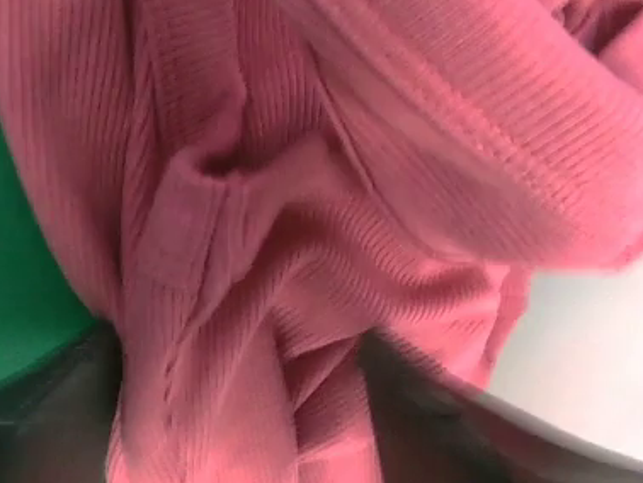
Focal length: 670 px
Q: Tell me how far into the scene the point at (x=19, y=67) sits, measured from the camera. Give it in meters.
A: 0.097m
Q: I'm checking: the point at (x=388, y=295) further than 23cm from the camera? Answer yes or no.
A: no
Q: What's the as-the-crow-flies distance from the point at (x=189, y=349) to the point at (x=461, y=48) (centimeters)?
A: 6.7cm
